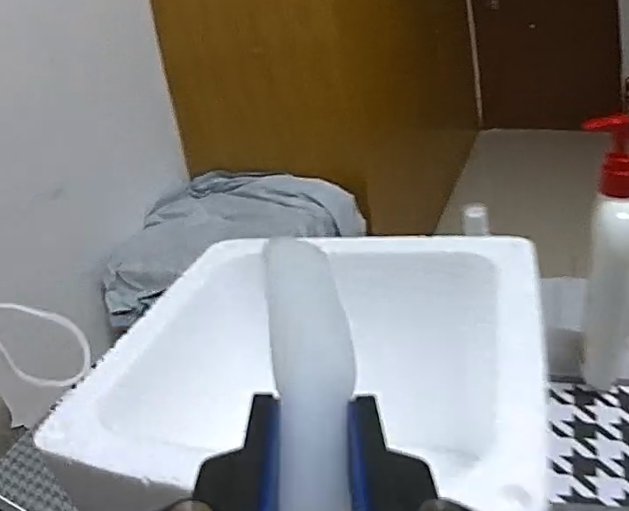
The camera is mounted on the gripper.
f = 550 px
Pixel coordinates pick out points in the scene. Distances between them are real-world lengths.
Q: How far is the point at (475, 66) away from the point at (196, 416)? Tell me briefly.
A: ~149.5 in
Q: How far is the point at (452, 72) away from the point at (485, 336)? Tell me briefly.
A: ~111.0 in
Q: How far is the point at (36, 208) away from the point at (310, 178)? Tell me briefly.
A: ~29.5 in
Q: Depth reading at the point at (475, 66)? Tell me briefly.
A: I'd say 140.7 in.
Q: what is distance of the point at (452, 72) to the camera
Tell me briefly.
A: Close to 109.1 in.
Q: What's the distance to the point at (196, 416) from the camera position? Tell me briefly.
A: 10.2 in, roughly.
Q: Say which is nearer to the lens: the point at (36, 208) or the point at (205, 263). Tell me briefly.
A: The nearer one is the point at (205, 263).
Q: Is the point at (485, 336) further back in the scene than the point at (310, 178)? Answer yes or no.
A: No.
